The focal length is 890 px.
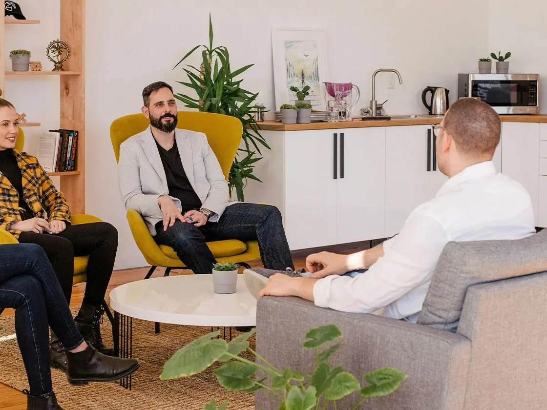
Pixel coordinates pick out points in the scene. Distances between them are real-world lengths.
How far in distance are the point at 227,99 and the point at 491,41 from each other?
2.99 m

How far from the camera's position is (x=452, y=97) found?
7.04 m

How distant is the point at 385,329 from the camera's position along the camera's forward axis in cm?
208

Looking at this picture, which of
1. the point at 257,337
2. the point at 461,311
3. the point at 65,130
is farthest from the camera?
the point at 65,130

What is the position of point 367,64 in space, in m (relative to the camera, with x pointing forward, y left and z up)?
(6.63, -0.69, 1.05)

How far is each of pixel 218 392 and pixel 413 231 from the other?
139 cm

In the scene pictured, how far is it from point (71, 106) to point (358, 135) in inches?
76.3

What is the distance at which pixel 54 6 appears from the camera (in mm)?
5114

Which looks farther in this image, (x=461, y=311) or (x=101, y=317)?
(x=101, y=317)

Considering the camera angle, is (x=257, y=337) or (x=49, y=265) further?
(x=49, y=265)

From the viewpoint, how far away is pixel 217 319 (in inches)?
114

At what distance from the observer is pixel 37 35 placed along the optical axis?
5.07 metres

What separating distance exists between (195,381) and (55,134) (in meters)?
2.08

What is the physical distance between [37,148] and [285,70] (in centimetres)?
190

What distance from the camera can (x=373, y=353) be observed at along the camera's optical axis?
6.87 feet

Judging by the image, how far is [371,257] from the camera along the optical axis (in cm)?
276

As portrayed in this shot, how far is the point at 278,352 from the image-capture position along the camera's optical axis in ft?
7.69

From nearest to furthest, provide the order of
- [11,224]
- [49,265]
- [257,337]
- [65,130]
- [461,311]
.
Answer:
[461,311]
[257,337]
[49,265]
[11,224]
[65,130]

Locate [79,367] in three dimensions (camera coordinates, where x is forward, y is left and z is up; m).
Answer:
(3.03, 0.67, -0.56)

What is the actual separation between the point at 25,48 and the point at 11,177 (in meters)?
1.46

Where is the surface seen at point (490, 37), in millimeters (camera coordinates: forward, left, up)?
(7380, -1783, 1383)

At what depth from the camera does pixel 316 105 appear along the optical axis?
629 cm

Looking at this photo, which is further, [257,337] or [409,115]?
[409,115]
